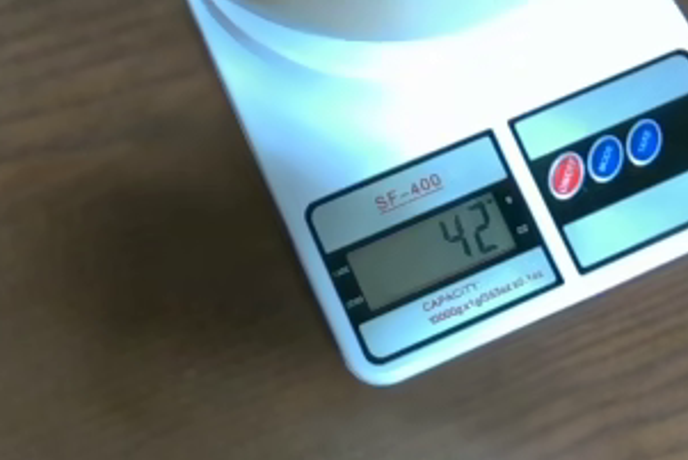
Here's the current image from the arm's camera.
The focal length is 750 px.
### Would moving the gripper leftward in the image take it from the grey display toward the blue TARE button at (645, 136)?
no

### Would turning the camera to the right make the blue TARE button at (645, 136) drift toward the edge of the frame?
no

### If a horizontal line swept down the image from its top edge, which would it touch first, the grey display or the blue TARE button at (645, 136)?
the blue TARE button

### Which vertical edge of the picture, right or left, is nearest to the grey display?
right

